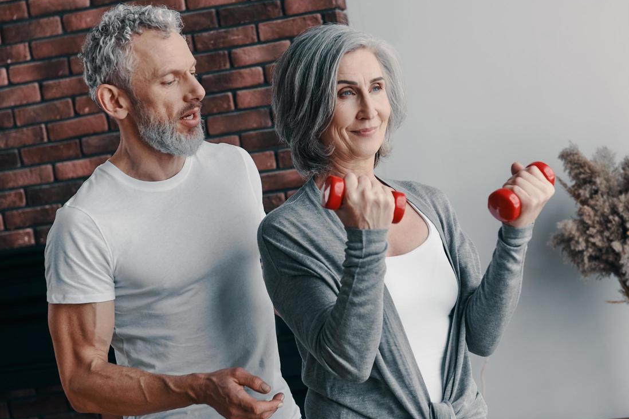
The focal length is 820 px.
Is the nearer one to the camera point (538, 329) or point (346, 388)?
point (346, 388)

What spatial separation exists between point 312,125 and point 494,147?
1.43 metres

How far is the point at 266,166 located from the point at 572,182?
1.01 meters

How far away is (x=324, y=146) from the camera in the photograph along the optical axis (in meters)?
1.43

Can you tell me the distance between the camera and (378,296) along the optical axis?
121 cm

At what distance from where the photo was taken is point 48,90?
2862 mm

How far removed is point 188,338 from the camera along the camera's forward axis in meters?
1.64

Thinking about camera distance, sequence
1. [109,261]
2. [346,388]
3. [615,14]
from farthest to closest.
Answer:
[615,14] → [109,261] → [346,388]

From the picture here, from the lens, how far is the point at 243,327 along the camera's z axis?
168cm

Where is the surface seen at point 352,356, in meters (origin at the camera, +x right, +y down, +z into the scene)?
(0.06, 0.22, 1.22)

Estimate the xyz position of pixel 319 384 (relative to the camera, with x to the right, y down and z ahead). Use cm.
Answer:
(1, 29, 135)

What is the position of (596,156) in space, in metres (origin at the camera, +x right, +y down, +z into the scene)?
(0.88, -0.17, 2.53)

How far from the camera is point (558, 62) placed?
8.67 feet

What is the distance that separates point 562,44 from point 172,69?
4.89 ft

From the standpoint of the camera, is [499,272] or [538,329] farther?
[538,329]

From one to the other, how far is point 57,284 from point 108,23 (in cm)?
54

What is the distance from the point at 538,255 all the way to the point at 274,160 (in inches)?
36.7

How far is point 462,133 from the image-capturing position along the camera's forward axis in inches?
107

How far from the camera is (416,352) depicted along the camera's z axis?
1357 mm

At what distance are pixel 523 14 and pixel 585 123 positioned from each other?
0.41 m

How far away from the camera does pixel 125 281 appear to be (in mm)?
1627

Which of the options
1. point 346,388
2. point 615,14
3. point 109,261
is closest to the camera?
point 346,388
